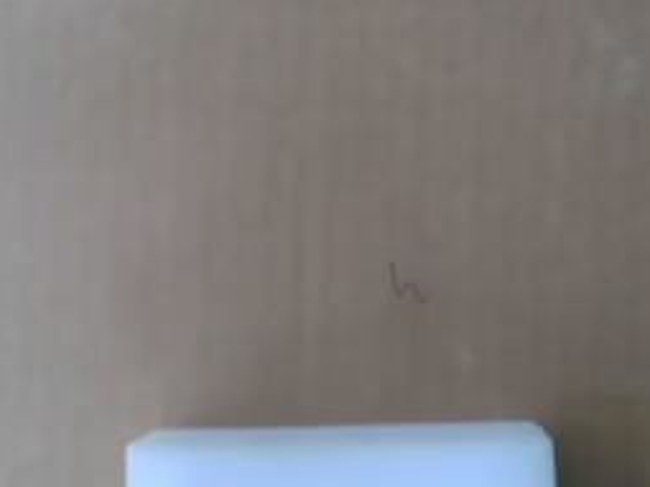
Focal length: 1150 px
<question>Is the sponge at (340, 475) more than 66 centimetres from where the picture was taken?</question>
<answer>No.</answer>
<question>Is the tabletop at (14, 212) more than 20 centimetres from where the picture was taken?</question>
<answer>Yes.</answer>
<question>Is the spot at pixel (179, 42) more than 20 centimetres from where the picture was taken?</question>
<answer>Yes.</answer>
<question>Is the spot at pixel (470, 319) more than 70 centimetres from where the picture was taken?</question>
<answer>No.</answer>
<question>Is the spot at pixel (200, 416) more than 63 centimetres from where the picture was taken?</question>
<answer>No.</answer>
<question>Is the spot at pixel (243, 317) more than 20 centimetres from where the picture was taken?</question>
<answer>Yes.</answer>
